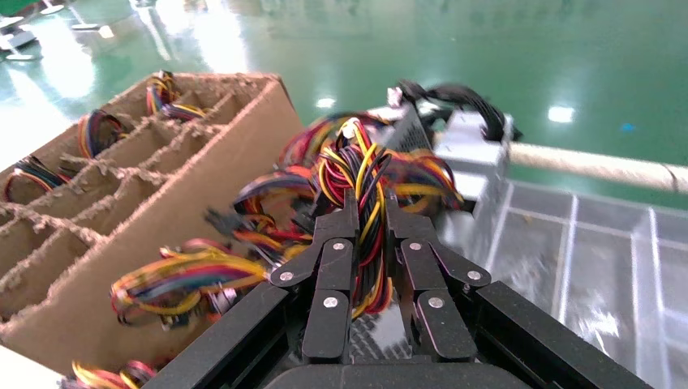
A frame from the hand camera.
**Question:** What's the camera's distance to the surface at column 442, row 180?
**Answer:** 25.4 centimetres

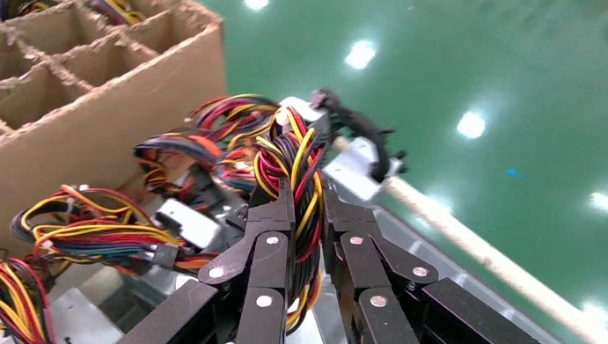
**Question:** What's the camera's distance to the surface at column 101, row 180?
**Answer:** 42.7 centimetres

